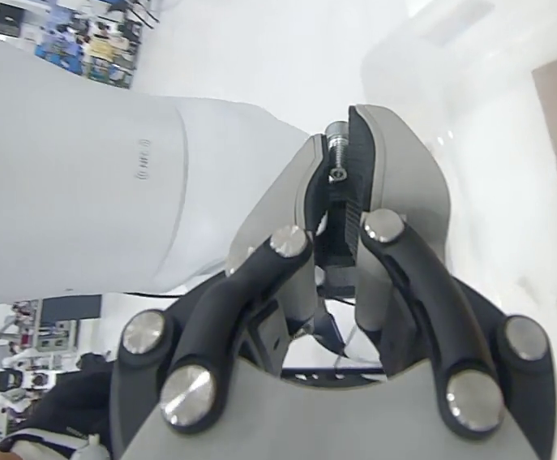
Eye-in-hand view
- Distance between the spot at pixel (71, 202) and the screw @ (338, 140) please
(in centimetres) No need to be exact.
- 28 centimetres
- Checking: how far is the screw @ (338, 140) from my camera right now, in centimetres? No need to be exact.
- 12 centimetres
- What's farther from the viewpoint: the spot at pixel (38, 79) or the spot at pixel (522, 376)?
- the spot at pixel (38, 79)
